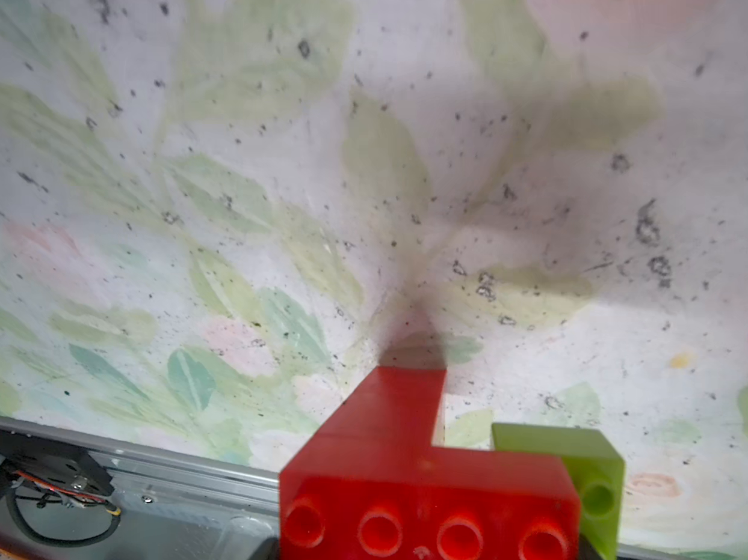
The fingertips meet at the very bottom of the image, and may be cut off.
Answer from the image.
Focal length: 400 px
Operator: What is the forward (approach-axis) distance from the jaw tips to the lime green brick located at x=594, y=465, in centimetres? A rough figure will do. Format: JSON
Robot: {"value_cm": 2}
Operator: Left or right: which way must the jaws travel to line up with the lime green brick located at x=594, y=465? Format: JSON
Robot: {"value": "right"}
